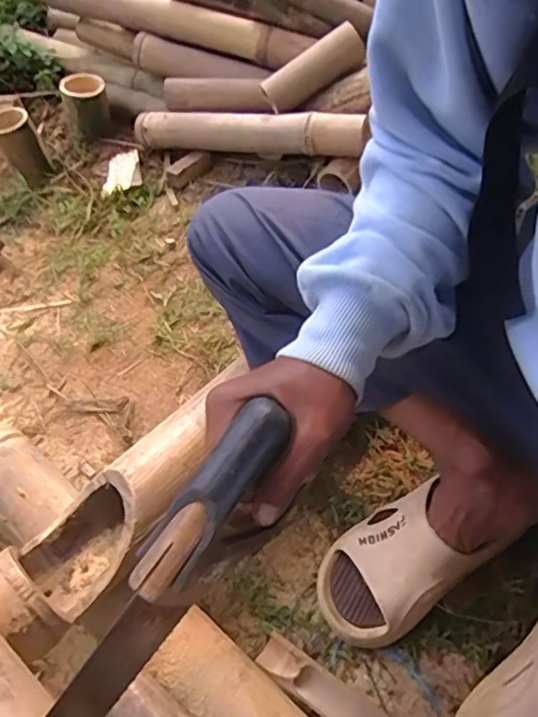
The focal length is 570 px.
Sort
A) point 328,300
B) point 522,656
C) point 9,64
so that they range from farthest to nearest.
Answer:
point 9,64, point 522,656, point 328,300

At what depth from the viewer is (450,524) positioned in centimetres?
54.8

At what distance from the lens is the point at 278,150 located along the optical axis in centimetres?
100.3

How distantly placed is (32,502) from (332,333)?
1.365 ft

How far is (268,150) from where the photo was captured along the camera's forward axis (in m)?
1.010

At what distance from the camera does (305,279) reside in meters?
0.385

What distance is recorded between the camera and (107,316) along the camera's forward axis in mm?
872

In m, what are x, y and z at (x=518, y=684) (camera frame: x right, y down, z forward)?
(0.223, 0.292, 0.512)

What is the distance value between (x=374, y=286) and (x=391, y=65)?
0.429 ft

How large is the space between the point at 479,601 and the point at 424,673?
92mm

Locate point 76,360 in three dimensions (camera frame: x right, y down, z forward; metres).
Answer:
(-0.276, 0.004, 0.822)

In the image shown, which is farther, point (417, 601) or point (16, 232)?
point (16, 232)

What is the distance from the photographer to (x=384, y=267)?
1.181 ft

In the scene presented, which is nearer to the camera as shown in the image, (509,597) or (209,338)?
(509,597)

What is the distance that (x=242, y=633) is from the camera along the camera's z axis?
0.606 m

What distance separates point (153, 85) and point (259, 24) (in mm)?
241

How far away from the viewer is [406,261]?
0.364 m

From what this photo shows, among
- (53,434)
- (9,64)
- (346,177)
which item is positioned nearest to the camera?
(53,434)

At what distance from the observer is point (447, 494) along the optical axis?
1.800 feet

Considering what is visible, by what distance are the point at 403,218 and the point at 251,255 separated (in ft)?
0.647

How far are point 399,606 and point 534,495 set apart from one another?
0.168m

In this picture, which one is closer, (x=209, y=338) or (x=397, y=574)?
(x=397, y=574)

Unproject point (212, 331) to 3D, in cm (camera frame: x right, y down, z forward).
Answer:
(-8.3, -3.9, 83.7)
